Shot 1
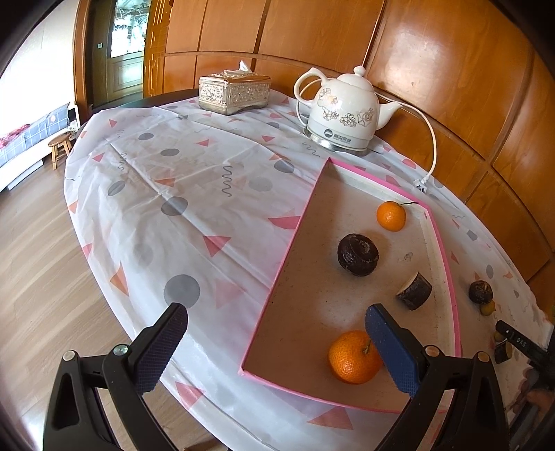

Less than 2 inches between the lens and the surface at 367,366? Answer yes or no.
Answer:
No
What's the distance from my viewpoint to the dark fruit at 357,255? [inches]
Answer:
7.0 inches
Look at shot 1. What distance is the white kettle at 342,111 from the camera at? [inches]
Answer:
13.3 inches
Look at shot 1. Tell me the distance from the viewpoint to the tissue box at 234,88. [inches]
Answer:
15.7 inches
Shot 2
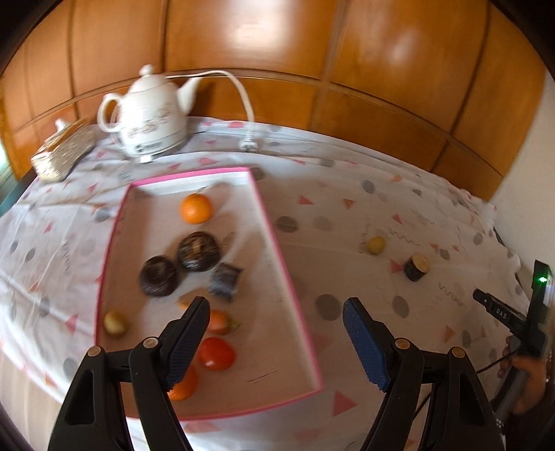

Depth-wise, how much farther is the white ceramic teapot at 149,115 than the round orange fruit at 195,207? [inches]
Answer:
1.9 inches
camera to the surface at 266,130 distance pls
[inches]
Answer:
17.2 inches
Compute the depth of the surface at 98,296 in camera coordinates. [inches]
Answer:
5.8 inches
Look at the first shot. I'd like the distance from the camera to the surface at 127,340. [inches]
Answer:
5.7 inches
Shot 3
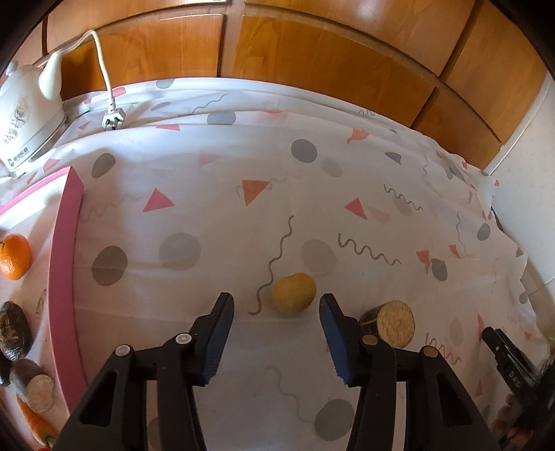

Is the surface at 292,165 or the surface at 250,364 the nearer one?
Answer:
The surface at 250,364
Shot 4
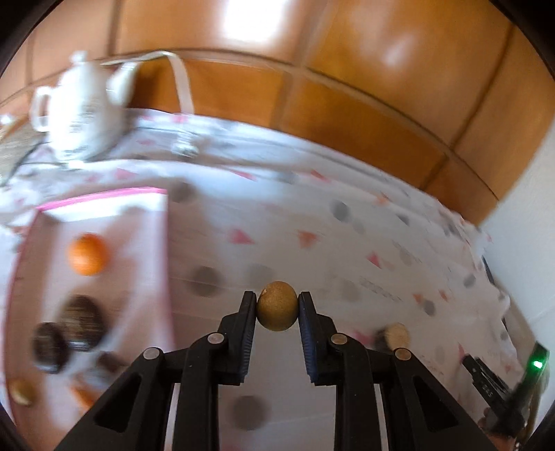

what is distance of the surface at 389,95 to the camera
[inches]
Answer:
11.0 inches
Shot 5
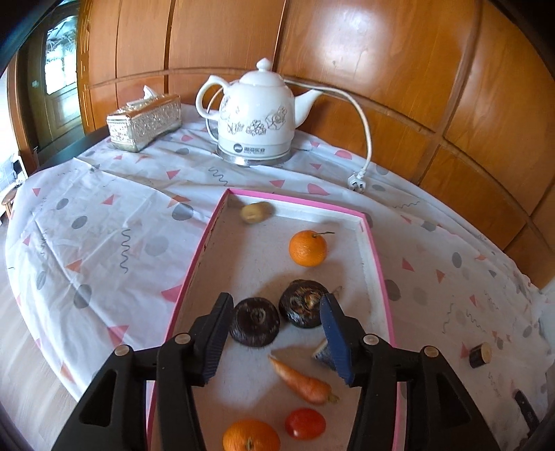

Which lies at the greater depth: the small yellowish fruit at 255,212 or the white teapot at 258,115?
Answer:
The white teapot
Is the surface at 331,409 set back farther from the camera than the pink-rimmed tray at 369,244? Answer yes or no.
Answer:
No
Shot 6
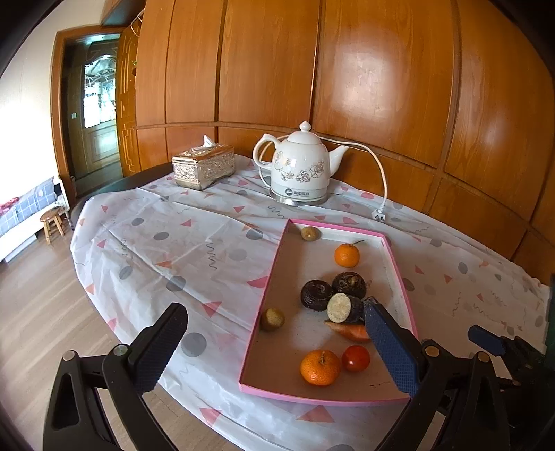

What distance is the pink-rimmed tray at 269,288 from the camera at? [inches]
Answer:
10.3 inches
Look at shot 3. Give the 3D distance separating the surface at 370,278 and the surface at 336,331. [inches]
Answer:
3.9 inches
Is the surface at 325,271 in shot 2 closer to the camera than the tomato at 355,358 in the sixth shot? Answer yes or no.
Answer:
No
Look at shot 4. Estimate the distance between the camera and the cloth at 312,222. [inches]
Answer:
10.9 inches
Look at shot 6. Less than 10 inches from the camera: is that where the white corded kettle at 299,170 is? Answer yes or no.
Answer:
No
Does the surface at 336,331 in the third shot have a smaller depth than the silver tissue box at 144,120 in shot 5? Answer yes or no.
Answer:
Yes
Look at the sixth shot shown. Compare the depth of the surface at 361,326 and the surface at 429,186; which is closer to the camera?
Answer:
The surface at 361,326
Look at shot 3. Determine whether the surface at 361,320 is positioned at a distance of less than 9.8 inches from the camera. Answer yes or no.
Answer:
Yes
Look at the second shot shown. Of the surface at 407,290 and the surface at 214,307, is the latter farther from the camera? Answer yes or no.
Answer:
No
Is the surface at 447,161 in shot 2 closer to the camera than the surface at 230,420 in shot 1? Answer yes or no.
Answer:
No
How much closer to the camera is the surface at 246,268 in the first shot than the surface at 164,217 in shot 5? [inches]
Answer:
2.9 inches
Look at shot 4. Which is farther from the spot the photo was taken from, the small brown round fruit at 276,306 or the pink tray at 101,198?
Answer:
The pink tray
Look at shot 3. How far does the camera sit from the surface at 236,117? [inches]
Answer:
7.6 inches
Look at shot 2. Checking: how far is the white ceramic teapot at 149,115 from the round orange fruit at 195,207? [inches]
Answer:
9.3 inches
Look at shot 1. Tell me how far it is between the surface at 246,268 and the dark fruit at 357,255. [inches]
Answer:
3.9 inches
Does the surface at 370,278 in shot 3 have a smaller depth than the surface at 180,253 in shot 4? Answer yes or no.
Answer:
Yes
